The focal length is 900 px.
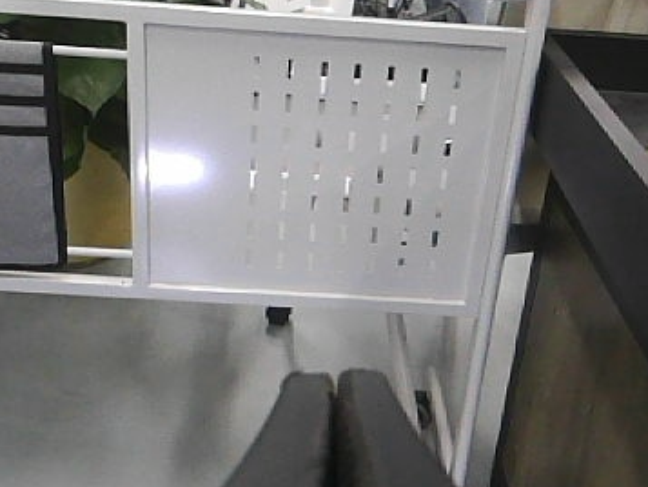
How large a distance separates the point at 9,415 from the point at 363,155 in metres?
0.841

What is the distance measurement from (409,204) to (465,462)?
1.354 feet

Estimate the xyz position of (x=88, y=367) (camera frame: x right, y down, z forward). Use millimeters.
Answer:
(-436, 230, 1676)

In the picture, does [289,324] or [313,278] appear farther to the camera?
[289,324]

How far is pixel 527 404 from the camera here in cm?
118.8

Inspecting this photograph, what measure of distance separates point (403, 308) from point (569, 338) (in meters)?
0.233

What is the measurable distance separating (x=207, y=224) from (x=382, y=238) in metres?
0.221

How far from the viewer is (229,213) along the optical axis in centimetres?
112.4

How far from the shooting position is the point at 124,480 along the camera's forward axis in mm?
1426

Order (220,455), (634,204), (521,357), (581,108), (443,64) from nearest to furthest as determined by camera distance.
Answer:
(634,204)
(581,108)
(443,64)
(521,357)
(220,455)

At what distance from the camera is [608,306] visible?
0.912m

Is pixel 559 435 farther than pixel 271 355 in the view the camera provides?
No

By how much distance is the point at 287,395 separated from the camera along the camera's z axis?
0.348 ft

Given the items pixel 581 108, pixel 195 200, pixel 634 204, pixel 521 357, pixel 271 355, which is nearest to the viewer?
pixel 634 204

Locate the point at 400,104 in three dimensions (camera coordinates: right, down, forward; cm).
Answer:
(8.9, -16.4, 105.2)

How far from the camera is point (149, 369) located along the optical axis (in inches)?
66.22

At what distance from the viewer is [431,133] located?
1071mm

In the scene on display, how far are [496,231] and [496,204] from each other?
0.118 feet

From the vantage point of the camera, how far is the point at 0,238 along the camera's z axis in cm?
112.3

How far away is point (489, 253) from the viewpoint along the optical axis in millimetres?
1127

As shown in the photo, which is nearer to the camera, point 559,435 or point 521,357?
point 559,435

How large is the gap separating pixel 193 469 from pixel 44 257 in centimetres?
49.2

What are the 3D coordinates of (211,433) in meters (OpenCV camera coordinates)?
(-0.191, 0.321, 1.537)
